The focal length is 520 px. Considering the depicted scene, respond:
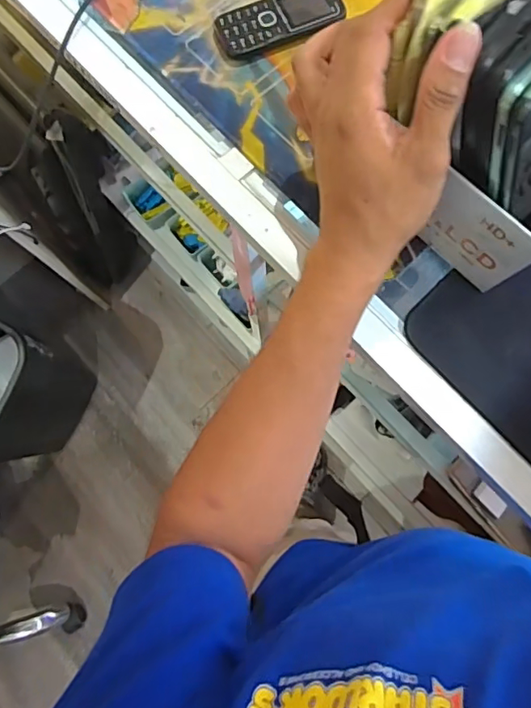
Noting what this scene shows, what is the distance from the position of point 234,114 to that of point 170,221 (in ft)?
2.491

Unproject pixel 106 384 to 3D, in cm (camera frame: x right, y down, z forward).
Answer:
(-42.6, 6.9, 143.0)

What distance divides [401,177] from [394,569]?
25.0cm

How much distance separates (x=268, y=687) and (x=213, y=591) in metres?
0.076

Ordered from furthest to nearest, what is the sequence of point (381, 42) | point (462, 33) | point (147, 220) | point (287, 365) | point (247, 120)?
point (147, 220), point (247, 120), point (287, 365), point (381, 42), point (462, 33)

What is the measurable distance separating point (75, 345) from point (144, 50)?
1.119 meters

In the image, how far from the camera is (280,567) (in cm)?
61.8

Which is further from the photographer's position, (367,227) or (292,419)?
(292,419)

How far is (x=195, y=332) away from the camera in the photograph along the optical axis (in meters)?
1.462

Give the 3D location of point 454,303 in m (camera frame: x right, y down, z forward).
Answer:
(0.143, -0.041, 0.388)

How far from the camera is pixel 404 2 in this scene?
0.838 feet

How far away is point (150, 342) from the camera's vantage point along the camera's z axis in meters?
1.455

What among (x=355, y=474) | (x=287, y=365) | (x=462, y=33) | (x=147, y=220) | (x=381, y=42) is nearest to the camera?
(x=462, y=33)

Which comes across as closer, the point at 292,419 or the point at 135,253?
the point at 292,419

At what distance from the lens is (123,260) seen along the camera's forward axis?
4.619ft

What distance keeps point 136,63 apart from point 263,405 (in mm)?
316

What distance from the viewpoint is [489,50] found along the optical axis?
0.803 feet

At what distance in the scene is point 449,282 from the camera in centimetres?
39.1

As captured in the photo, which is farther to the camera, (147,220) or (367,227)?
(147,220)

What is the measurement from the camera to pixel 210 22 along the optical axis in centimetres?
43.0

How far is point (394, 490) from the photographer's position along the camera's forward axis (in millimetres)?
1094

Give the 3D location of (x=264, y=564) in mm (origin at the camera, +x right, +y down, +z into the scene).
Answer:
(0, 247, 667)

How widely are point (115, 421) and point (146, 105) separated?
110.9 cm
